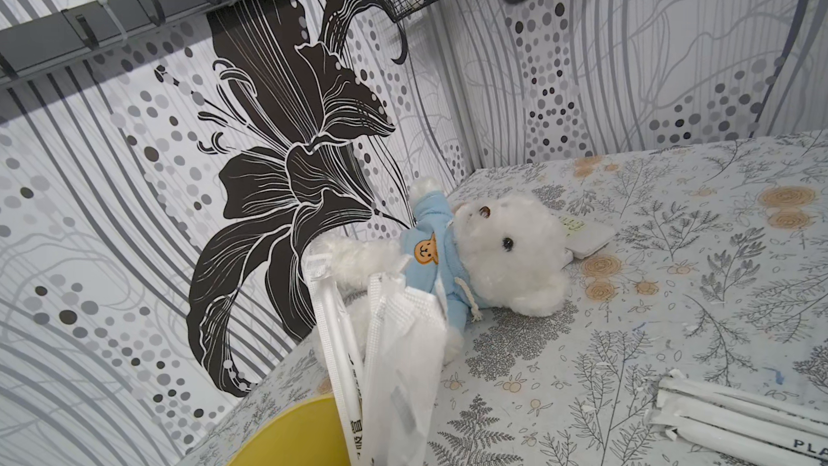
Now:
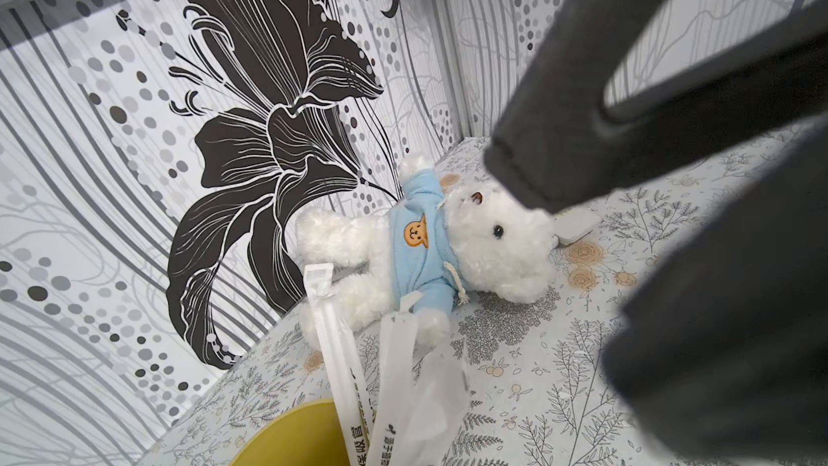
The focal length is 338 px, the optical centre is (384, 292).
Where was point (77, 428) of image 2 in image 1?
[94, 453]
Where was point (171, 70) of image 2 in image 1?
[200, 114]
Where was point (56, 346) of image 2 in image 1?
[80, 368]
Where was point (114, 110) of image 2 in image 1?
[148, 150]
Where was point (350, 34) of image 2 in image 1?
[363, 80]
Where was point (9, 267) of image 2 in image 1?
[45, 292]
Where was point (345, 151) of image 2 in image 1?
[359, 184]
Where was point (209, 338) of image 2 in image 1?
[226, 364]
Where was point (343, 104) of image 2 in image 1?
[356, 142]
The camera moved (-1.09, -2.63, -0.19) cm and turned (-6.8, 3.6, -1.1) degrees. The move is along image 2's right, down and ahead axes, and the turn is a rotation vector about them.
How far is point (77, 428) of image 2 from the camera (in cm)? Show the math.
Match in image 1: (94, 453)
Lens distortion: small, but non-square pixels can throw off triangulation
Depth ≈ 41.3 cm
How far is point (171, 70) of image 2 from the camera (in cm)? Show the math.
Match in image 1: (200, 114)
Lens distortion: small, but non-square pixels can throw off triangulation
Depth ≈ 39.6 cm
